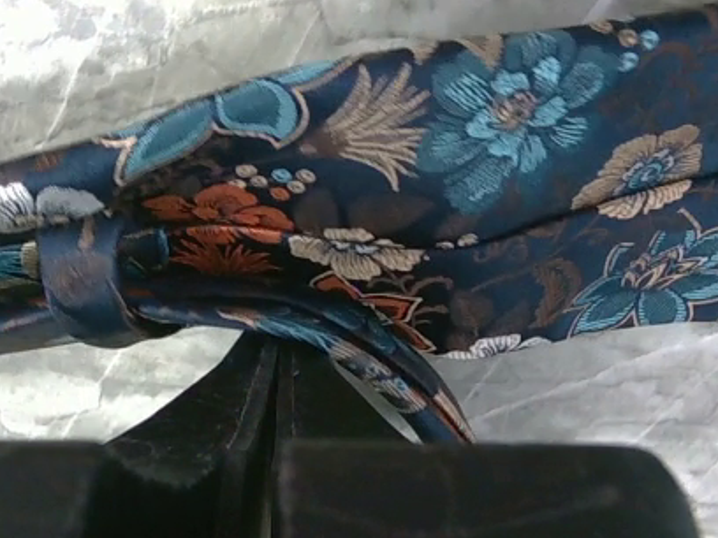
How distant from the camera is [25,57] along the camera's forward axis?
12.3 cm

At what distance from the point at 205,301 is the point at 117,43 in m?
0.051

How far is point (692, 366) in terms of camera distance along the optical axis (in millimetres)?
163

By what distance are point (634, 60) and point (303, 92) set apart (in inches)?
2.29

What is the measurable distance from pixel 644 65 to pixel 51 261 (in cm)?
11.0

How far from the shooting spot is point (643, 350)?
16.1 cm

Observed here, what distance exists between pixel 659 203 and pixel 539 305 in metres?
0.030

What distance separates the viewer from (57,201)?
123 millimetres

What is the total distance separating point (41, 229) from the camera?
0.403 feet

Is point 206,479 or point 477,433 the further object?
point 477,433

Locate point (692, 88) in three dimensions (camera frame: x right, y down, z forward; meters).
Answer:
(0.060, -0.033, 0.127)

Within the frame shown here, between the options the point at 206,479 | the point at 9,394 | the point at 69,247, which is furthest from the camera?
the point at 9,394

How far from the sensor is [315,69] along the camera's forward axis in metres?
0.119

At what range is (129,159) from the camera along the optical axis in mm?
120

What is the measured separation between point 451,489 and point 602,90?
108mm

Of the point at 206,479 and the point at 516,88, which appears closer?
the point at 206,479

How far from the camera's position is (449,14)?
0.415 feet

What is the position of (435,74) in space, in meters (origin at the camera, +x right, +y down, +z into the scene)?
(0.013, -0.034, 0.119)

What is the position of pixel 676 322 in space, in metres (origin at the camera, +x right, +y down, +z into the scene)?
(0.070, 0.012, 0.158)

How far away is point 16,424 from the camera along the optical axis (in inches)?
6.21

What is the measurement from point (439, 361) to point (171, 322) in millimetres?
62

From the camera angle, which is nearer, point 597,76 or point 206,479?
point 206,479

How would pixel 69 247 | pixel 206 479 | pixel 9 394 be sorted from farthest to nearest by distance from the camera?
pixel 9 394 → pixel 69 247 → pixel 206 479
